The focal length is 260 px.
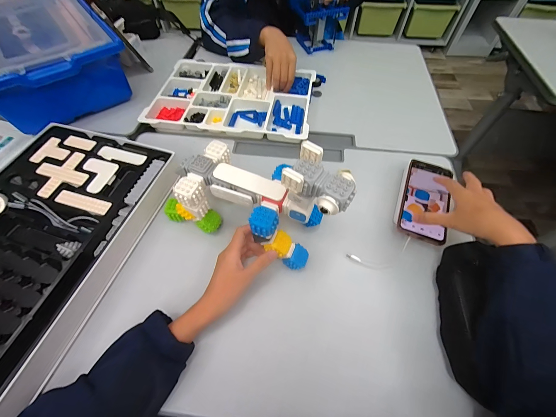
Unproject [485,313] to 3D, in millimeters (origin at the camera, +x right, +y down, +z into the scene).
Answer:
(251, 126, 313)

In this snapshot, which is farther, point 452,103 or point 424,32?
point 424,32

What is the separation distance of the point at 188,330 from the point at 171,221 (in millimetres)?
195

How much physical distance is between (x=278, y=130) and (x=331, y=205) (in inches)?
14.53

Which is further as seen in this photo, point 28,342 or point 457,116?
point 457,116

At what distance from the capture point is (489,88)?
1.638 meters

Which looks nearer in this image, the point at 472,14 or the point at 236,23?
the point at 236,23

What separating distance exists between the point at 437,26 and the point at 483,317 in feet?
7.385

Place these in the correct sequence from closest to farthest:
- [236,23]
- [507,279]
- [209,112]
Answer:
[507,279], [209,112], [236,23]

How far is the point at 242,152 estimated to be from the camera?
1.893 feet

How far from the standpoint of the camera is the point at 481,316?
1.044ft

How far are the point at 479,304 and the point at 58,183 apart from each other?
684mm

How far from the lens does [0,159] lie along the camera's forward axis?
54.6 centimetres

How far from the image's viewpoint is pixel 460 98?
5.452ft

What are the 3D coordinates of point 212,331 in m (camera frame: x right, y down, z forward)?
(-0.096, 0.179, 0.376)

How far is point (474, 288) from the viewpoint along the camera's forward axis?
0.343 metres

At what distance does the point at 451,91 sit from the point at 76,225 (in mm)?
2167

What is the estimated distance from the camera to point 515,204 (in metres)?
1.225

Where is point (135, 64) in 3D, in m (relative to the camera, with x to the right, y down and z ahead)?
(-0.413, -0.417, 0.747)

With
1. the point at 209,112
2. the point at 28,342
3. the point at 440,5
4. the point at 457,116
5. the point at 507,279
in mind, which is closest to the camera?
the point at 507,279

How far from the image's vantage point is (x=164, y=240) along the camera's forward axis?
0.443m

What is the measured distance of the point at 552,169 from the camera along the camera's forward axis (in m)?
1.385

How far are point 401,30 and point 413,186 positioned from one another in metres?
1.977
